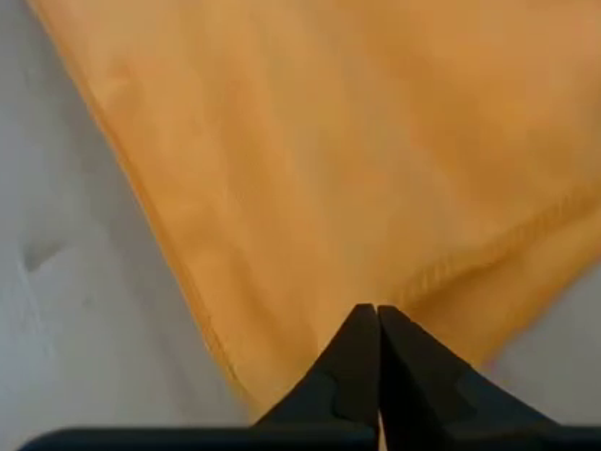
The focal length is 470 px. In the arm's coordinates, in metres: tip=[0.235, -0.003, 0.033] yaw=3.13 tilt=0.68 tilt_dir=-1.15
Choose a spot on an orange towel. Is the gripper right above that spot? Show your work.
Orange towel: at (400, 146)
Where the gripper would land: (418, 333)
Gap right in the image ≈ -0.004 m
Gap up in the image ≈ 0.065 m
Image right, in the arm's axes = (cos(yaw), sin(yaw)) = (cos(3.13), sin(3.13)) = (-1.000, 0.012)
Image up, in the arm's axes = (-sin(yaw), cos(yaw)) = (-0.012, -1.000)
Move = gap right × image right + gap up × image up = -0.004 × (-1.000, 0.012) + 0.065 × (-0.012, -1.000) = (0.003, -0.065) m
New position = tip + move = (0.235, -0.003) + (0.003, -0.065) = (0.238, -0.068) m
Length of the move = √(0.003² + (-0.065)²) = 0.065 m
Lined up (within 0.02 m)? 0.065 ≥ 0.02, so no
